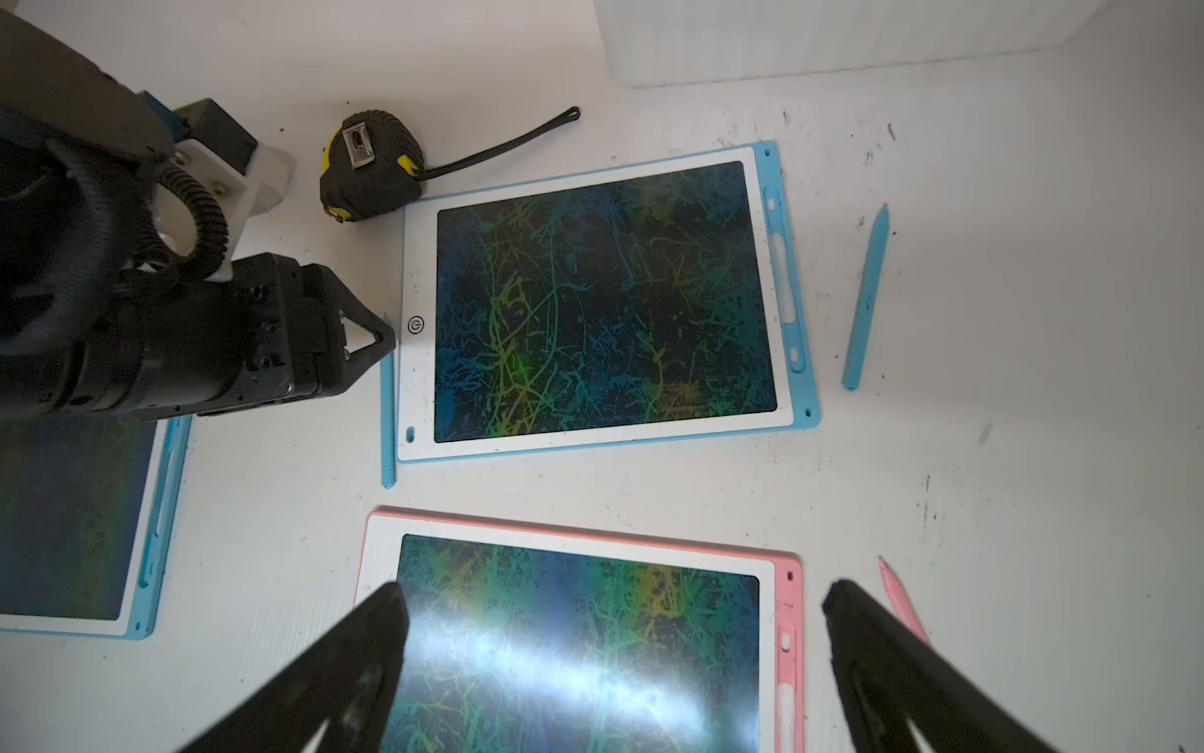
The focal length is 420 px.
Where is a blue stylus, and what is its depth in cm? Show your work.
Position in the image: (867, 299)
Endpoints: (849, 389), (885, 205)
Apparent span = √((885 - 849)² + (389 - 205)²) = 187 px
True span ≈ 11.9 cm
Distance from the camera = focal length × true span / apparent span = 420 × 11.9 / 187 = 26.7 cm
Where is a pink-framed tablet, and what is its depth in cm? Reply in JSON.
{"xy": [583, 639], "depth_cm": 25.4}
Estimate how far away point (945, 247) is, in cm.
26.8
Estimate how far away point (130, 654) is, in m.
0.295
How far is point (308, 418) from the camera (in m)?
0.310
